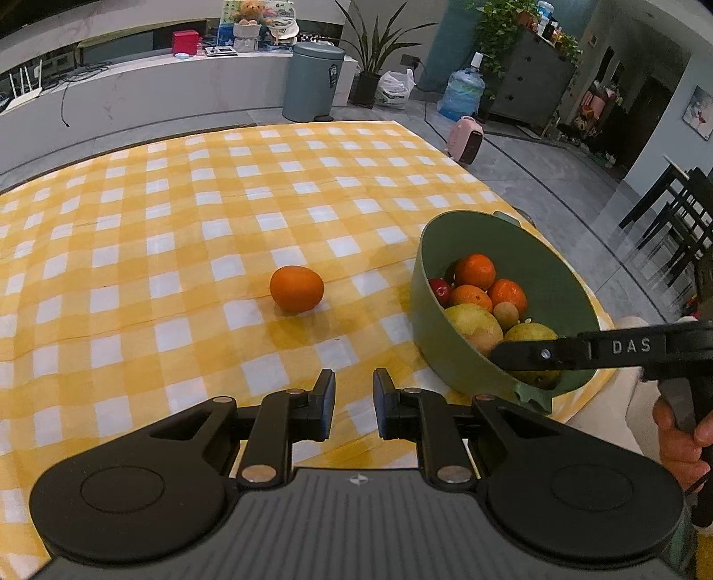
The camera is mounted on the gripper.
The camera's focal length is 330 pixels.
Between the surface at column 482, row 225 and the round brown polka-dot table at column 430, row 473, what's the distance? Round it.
No round brown polka-dot table in this image
Do you have the grey bin in sight? Reply YES or NO.
YES
What distance separates the surface at column 347, row 77 from the camera? Round it.
5 feet
Point to the green bowl.
column 428, row 312
